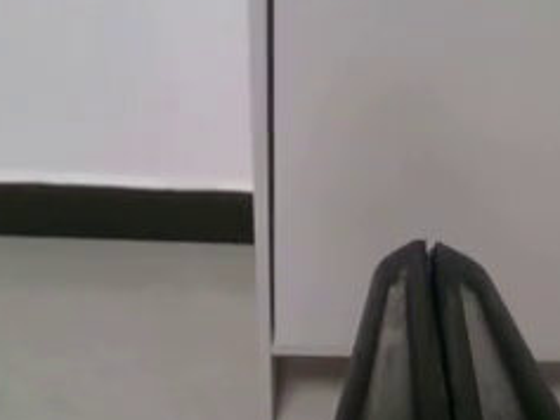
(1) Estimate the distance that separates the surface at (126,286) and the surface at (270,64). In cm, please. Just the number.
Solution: 45.3
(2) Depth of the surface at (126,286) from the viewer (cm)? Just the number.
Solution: 83.8
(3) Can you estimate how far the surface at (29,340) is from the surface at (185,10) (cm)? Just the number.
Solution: 35.6
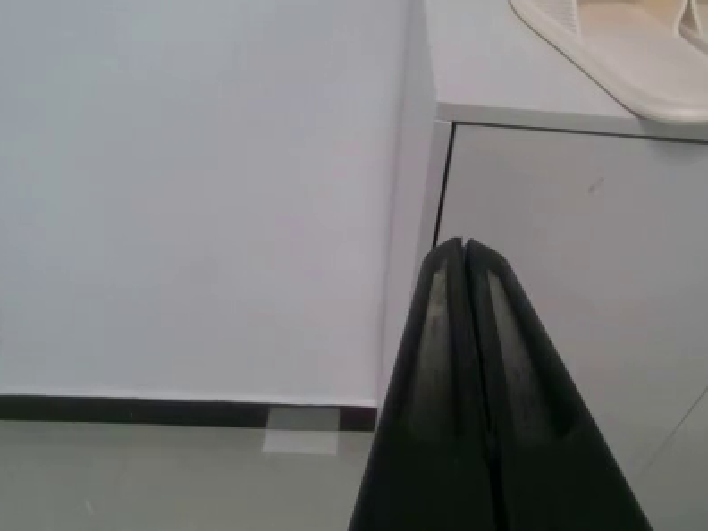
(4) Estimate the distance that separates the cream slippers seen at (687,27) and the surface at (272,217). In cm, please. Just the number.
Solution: 49.2
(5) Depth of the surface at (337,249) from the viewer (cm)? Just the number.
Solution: 74.7
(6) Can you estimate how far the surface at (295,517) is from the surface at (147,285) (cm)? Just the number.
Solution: 42.7
